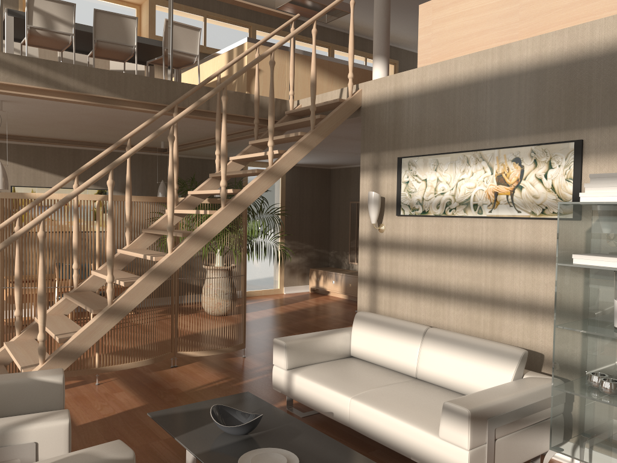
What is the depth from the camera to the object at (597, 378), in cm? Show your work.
Edges: (587, 377), (608, 377)
Physical size across the view ≈ 10.9 cm
Size in pixels = 608 - 587 = 21 px
Focal length ≈ 530 px
Depth = focal length · physical size / size in pixels = 530 · 10.9 / 21 = 275.1 cm
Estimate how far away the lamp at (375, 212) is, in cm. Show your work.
Edges: (374, 191), (379, 232)
Physical size across the view ≈ 35.3 cm
Size in pixels = √((379 - 374)² + (232 - 191)²) = 41 px
Depth = focal length · physical size / size in pixels = 530 · 35.3 / 41 = 456.3 cm
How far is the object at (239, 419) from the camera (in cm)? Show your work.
Edges: (210, 409), (259, 421)
Physical size across the view ≈ 28.3 cm
Size in pixels = √((259 - 210)² + (421 - 409)²) = 50 px
Depth = focal length · physical size / size in pixels = 530 · 28.3 / 50 = 300.0 cm
